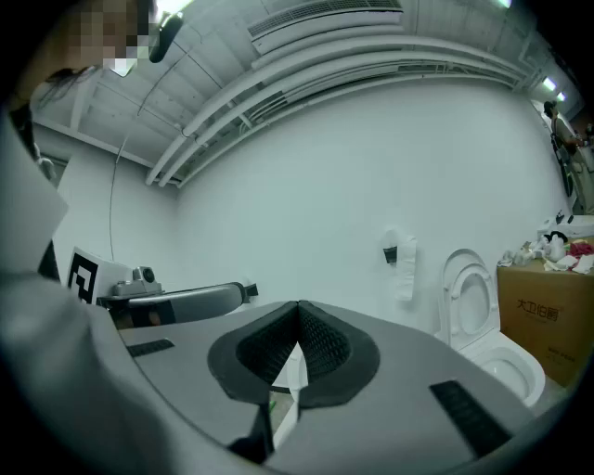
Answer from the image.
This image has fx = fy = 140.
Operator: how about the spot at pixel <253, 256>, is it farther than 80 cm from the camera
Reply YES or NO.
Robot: YES
